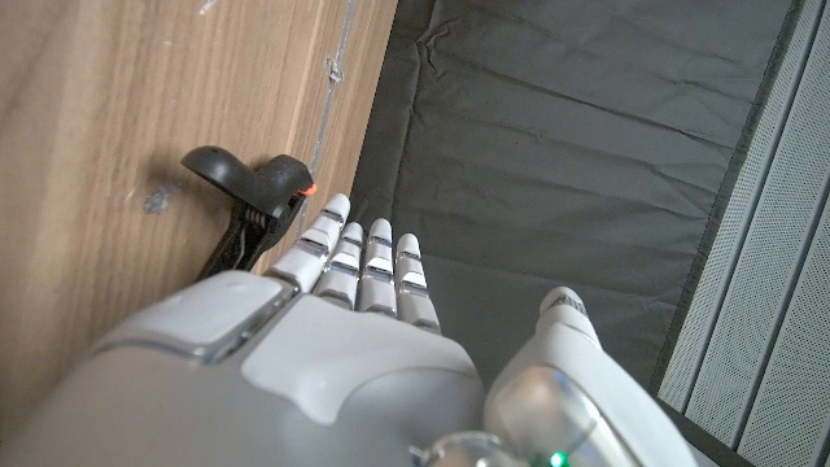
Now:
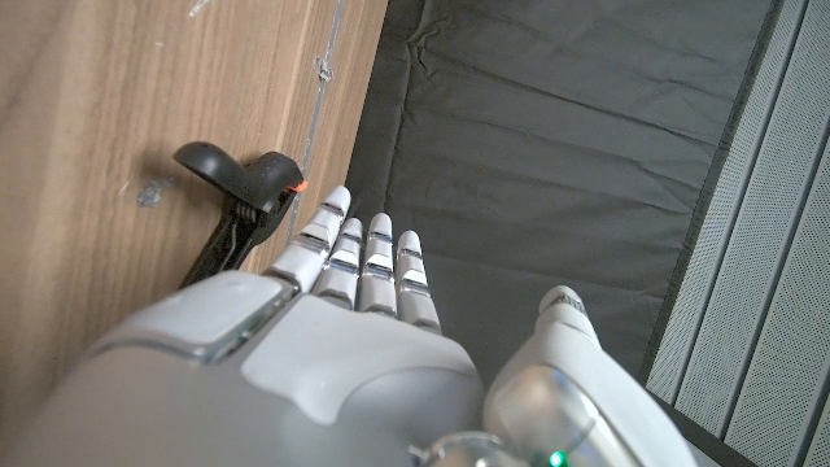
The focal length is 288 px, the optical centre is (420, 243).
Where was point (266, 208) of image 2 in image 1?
[276, 213]
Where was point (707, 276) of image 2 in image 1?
[720, 284]
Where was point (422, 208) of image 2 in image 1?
[430, 210]
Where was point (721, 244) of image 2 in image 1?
[734, 251]
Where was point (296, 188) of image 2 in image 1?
[306, 192]
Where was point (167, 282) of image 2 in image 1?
[174, 290]
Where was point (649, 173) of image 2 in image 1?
[663, 176]
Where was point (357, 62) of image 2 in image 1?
[366, 63]
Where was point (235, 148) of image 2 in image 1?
[244, 152]
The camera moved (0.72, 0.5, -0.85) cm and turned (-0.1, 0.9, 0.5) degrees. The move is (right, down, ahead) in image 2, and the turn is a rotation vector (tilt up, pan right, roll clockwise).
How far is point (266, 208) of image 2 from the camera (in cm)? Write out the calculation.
Match in image 1: (276, 213)
Lens distortion: small
With the camera's turn undone = (276, 213) rotated by (0.1, -0.9, -0.5) degrees = (270, 214)
Shift in y = 214 - 208 = 6 px, too small to triangulate
Estimated depth: about 21.6 cm
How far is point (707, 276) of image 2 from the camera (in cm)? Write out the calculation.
Match in image 1: (720, 284)
Lens distortion: small
With the camera's turn undone = (720, 284) rotated by (0.1, -0.9, -0.5) degrees = (711, 280)
Shift in x = 711 - 707 = 4 px, too small to triangulate
Estimated depth: about 123.3 cm
